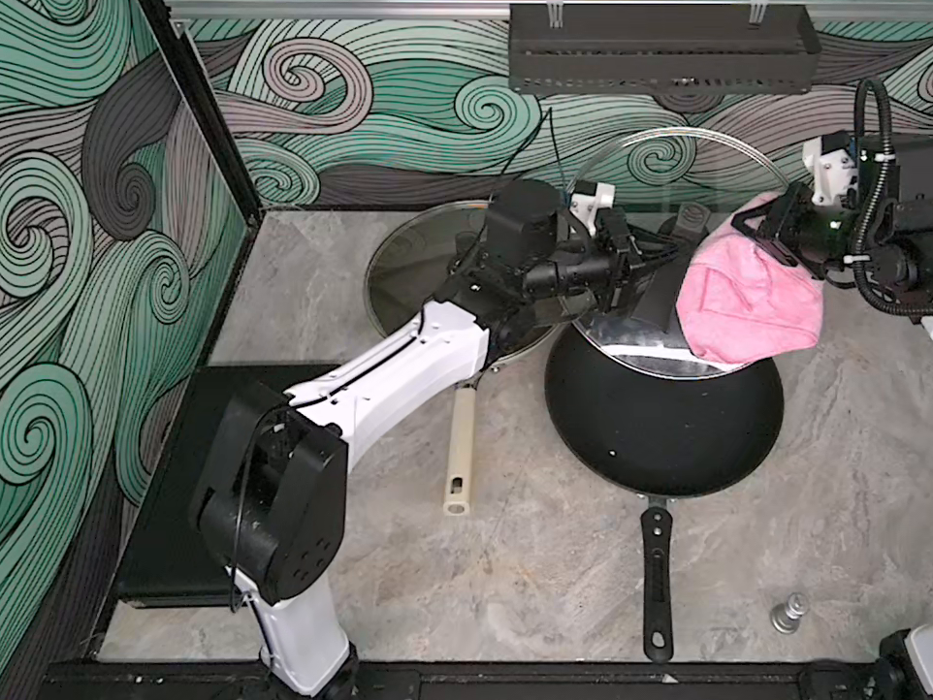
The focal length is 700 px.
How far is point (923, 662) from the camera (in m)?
0.63
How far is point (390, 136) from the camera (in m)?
1.19
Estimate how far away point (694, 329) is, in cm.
77.4
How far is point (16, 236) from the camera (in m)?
0.74
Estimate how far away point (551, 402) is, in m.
0.91
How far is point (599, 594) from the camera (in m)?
0.83
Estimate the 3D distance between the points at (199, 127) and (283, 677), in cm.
82.3
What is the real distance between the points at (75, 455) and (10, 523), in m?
0.11
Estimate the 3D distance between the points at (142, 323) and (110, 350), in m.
0.07
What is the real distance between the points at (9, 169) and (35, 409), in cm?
25.9
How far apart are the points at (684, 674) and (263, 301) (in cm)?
79.7
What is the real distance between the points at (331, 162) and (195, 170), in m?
0.21
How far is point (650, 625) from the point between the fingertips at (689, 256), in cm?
37.7
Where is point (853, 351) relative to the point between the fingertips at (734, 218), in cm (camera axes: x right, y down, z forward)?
24.5, 18.1, 26.1
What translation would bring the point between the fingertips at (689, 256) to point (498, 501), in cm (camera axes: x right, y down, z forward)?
-21.6, 31.2, 15.0
